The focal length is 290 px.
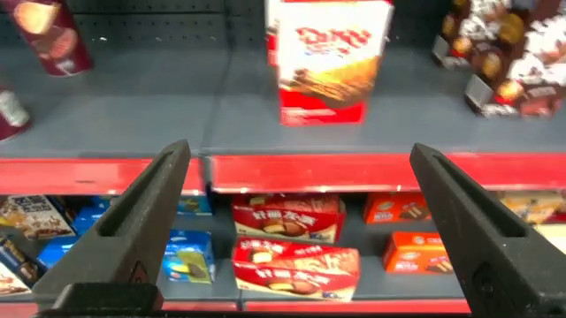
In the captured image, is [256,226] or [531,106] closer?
[531,106]

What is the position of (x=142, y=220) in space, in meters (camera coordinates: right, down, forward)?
(-0.039, 0.017, 0.081)

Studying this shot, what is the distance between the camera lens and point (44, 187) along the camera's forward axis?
0.992 ft

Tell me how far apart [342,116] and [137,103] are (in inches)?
10.16

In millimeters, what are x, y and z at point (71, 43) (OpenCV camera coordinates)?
(-293, -160, 398)

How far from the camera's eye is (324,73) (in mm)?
295

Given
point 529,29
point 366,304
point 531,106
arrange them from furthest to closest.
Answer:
1. point 366,304
2. point 531,106
3. point 529,29

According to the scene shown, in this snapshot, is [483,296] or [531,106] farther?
[531,106]

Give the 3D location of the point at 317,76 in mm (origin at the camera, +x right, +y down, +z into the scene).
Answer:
(37, -84, 296)

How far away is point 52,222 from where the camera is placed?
0.618 m

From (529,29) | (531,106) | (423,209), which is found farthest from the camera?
(423,209)

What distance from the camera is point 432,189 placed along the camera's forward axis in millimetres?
105

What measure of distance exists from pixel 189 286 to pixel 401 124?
1.622 ft

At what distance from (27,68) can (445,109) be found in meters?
0.606

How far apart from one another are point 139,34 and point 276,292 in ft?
1.715

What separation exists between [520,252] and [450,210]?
0.024 m

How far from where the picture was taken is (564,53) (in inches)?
11.61

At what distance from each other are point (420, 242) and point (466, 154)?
12.11 inches

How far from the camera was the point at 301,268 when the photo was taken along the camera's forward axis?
1.630 ft

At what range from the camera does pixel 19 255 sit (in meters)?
0.541

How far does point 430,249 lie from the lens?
54.9cm

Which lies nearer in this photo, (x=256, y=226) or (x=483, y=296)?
(x=483, y=296)

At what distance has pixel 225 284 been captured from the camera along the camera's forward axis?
1.879ft
